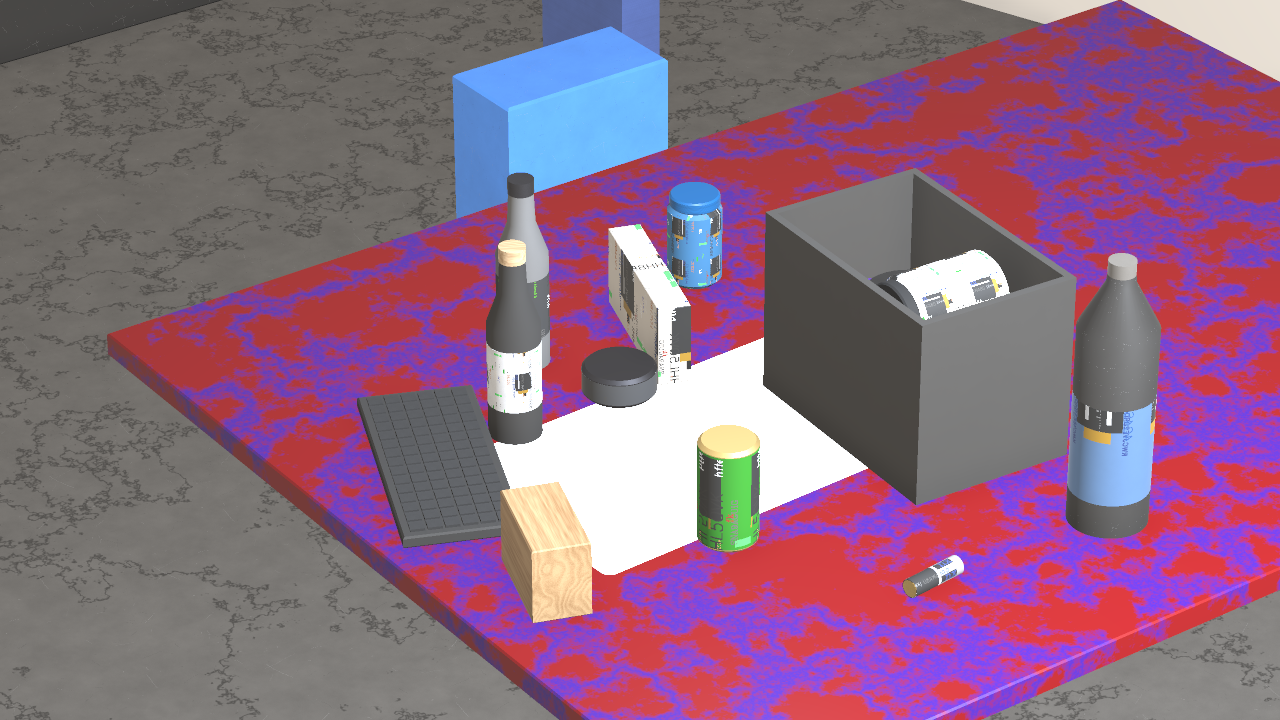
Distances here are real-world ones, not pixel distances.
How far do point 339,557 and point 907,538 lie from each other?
163.6cm

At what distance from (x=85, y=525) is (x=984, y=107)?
1.500 meters

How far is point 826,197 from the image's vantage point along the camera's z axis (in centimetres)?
466.4

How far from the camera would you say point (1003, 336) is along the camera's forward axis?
4483 millimetres

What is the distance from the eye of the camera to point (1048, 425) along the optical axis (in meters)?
4.578

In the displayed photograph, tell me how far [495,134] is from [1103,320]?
167.7 centimetres

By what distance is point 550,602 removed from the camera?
431.7 cm

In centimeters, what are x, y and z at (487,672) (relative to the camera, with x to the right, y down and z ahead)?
(-20.5, 42.1, 568.9)

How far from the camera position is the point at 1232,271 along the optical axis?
4973mm

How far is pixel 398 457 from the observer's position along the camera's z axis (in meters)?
4.578

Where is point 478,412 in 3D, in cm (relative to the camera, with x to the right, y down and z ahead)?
(-17.8, 5.8, 466.6)

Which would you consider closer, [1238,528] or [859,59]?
[1238,528]

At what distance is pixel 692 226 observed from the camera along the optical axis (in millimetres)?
4891

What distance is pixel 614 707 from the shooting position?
13.760 ft

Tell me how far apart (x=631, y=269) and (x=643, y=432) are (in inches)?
8.87

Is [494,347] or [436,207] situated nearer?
[494,347]

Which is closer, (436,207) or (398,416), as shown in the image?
(398,416)
